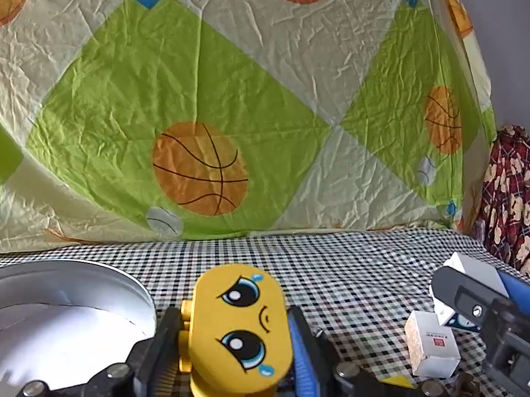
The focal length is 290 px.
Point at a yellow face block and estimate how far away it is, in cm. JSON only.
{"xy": [239, 340], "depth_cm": 10.2}
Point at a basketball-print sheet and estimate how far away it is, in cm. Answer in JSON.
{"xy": [88, 77], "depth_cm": 36.2}
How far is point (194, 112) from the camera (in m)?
0.418
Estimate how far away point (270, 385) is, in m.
0.089
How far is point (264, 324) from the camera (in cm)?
10.7
